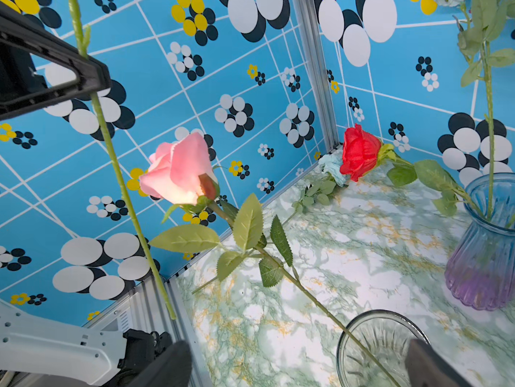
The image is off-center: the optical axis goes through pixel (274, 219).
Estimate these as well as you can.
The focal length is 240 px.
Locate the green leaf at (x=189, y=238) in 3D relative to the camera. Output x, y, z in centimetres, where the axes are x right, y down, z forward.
(-9.4, 2.0, 22.4)
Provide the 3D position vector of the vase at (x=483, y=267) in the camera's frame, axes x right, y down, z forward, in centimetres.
(28.6, 7.4, 36.6)
